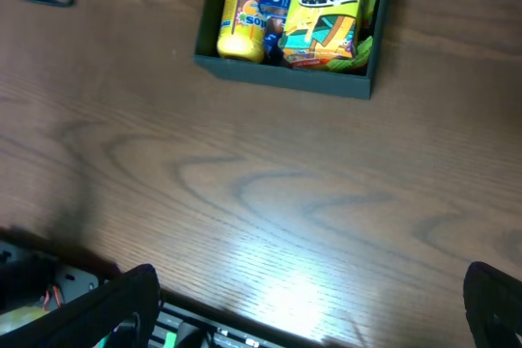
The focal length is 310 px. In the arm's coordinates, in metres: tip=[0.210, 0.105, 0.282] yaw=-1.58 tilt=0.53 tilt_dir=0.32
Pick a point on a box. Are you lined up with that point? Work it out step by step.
Box: pixel (344, 85)
Where the gripper would land: (351, 217)
Gap right in the picture ≈ -0.005 m
Gap up in the picture ≈ 0.149 m
Picture right, in the arm's axes = (cos(yaw), sin(yaw)) = (cos(-1.58), sin(-1.58)) = (-0.009, -1.000)
Picture up, in the arm's axes = (-sin(yaw), cos(yaw)) = (1.000, -0.009)
Move = gap right * picture right + gap up * picture up = -0.005 * (-0.009, -1.000) + 0.149 * (1.000, -0.009) = (0.149, 0.004) m
New position = tip + move = (0.210, 0.105) + (0.149, 0.004) = (0.359, 0.109) m
Length of the move = sqrt(0.149^2 + 0.004^2) = 0.149 m
Lined up (within 0.02 m)? 0.149 >= 0.02, so no
